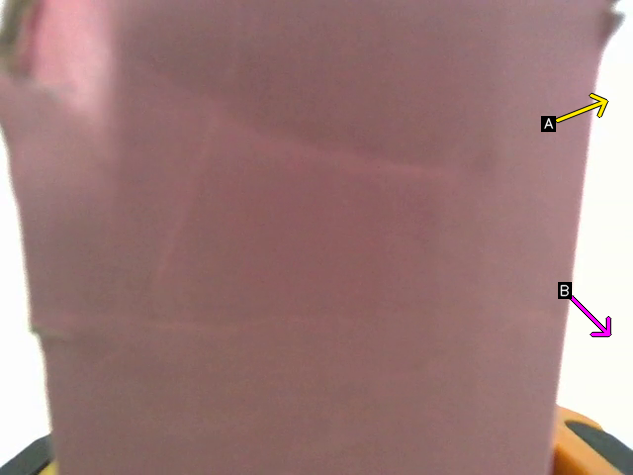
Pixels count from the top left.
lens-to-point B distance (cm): 39
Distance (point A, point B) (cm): 24
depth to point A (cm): 32
